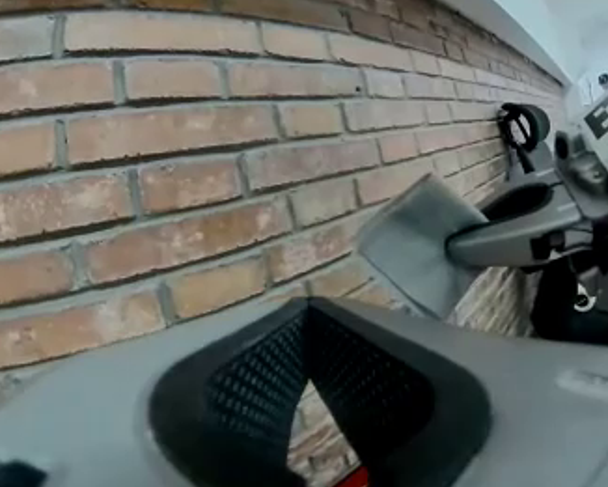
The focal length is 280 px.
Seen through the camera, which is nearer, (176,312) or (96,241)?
(96,241)

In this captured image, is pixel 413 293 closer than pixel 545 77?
Yes

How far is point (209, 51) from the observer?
0.872ft

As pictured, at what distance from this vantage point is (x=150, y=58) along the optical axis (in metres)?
0.23

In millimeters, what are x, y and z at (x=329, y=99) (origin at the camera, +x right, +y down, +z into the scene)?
(39, -210, 375)

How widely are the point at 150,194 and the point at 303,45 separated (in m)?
0.29

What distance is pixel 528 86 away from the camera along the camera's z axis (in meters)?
1.09

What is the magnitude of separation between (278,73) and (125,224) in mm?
263

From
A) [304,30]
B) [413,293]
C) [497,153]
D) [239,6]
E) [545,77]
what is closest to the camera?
[413,293]

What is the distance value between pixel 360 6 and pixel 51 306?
0.63 metres

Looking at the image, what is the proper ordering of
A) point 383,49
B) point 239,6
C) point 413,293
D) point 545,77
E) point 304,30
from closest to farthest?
point 413,293 → point 239,6 → point 304,30 → point 383,49 → point 545,77

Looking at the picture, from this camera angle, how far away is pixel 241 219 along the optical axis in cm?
32.1

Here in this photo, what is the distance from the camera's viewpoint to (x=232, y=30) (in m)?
0.27

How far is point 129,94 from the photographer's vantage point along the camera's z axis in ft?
0.75

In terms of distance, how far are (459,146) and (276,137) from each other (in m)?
0.51

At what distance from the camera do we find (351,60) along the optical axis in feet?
1.27

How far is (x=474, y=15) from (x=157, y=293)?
1.01m

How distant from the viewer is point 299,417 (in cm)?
40.5

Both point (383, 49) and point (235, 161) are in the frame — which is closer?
point (235, 161)

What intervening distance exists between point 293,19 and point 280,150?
0.20 meters

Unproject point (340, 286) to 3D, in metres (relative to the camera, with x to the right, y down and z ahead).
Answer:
(0.053, 0.063, 0.419)

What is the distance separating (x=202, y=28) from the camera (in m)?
0.25

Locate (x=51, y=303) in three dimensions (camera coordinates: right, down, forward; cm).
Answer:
(-23.7, 7.2, 22.1)
